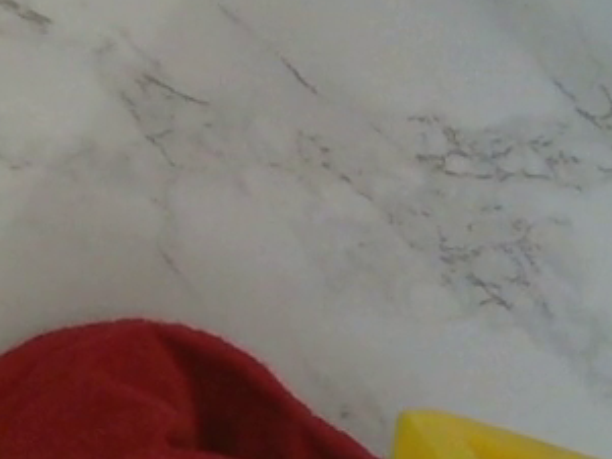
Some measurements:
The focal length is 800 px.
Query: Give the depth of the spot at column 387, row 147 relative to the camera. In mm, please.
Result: About 168 millimetres.
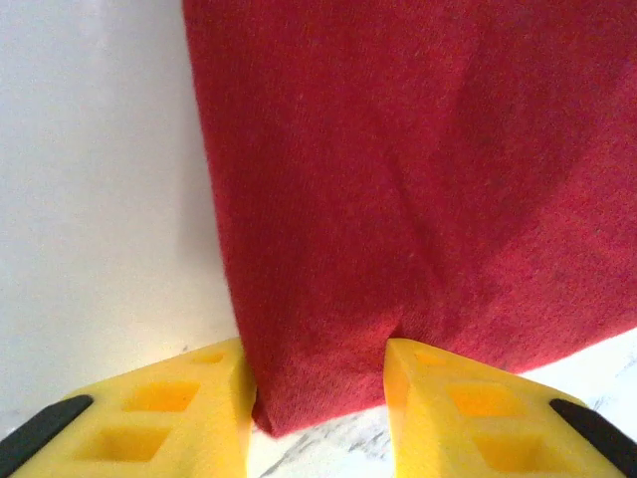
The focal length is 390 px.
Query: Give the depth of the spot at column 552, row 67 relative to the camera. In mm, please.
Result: About 109 millimetres.
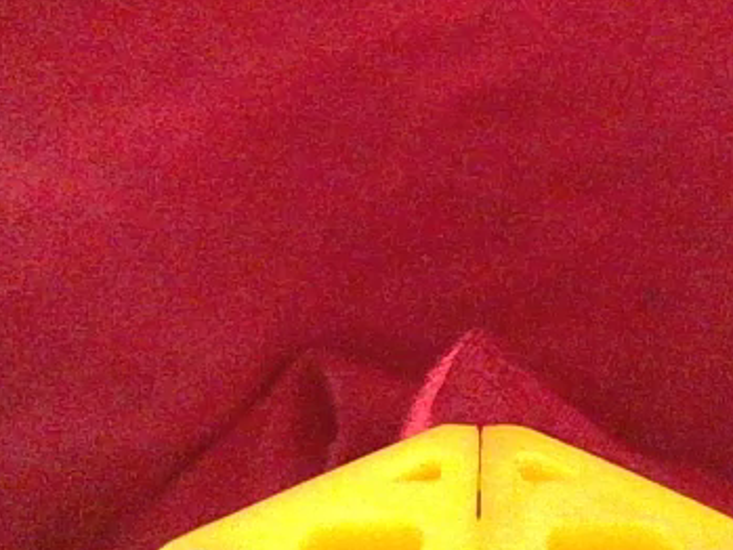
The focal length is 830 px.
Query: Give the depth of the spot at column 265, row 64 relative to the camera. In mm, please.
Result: About 140 millimetres.
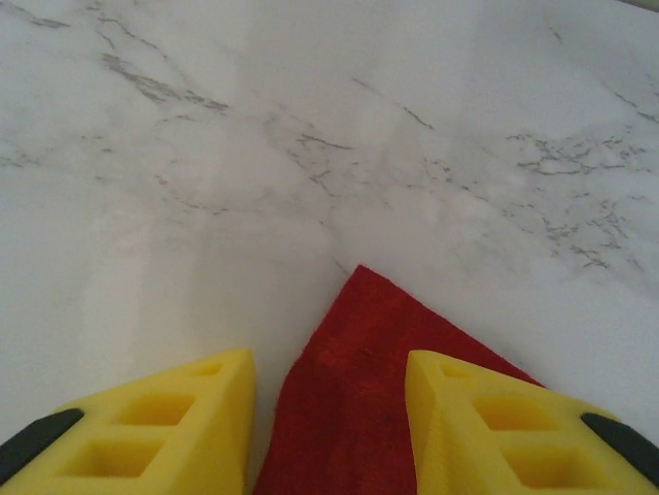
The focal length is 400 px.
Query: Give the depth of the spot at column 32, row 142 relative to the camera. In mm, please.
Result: About 88 millimetres.
